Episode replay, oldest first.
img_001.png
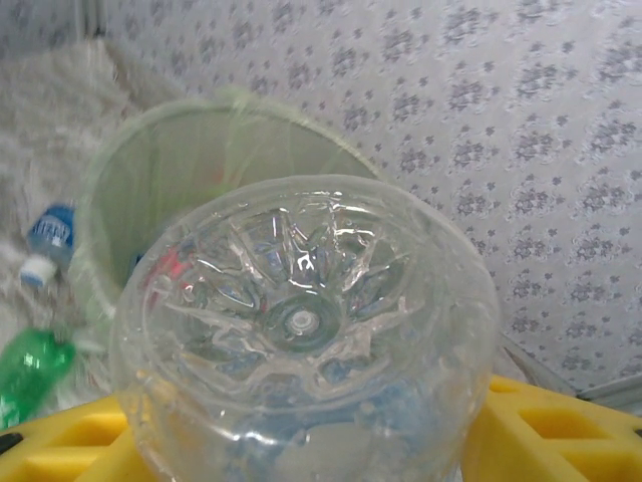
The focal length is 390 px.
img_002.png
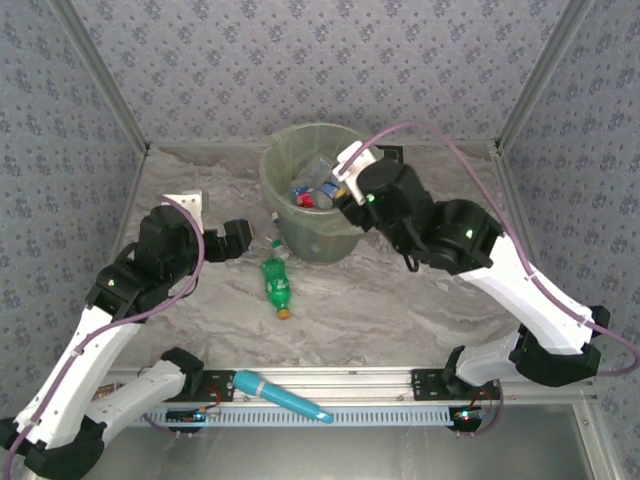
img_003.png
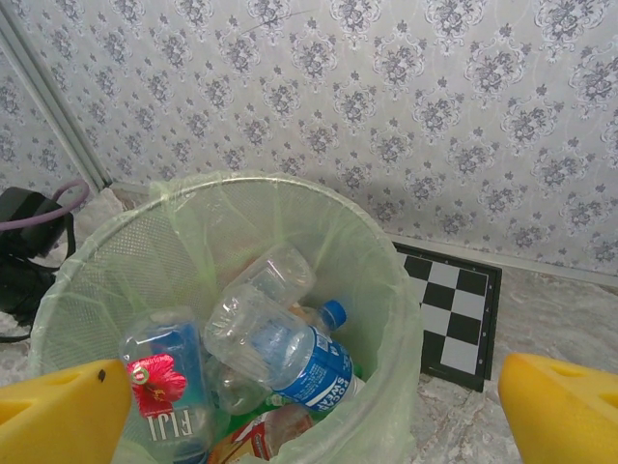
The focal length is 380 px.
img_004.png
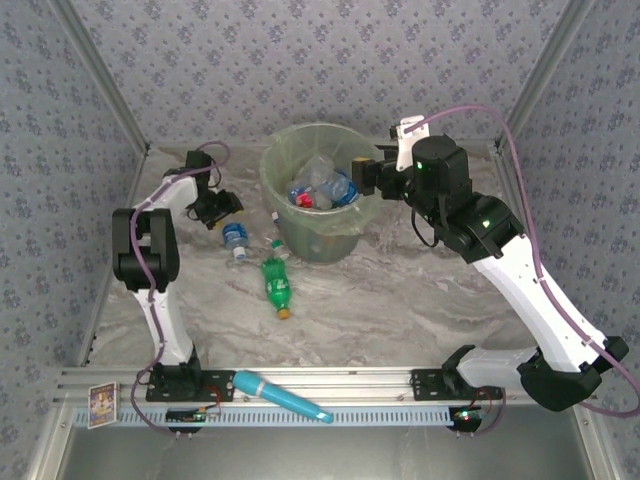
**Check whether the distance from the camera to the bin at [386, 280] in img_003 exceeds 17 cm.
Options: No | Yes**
Yes

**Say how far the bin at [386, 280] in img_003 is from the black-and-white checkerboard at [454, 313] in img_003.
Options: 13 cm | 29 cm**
29 cm

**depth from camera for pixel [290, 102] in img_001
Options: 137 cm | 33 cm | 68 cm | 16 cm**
68 cm

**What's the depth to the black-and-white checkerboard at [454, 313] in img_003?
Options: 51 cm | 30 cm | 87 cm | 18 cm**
51 cm

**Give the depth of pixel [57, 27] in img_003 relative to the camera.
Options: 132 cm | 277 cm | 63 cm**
63 cm

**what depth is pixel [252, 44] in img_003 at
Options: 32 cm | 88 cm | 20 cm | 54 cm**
54 cm

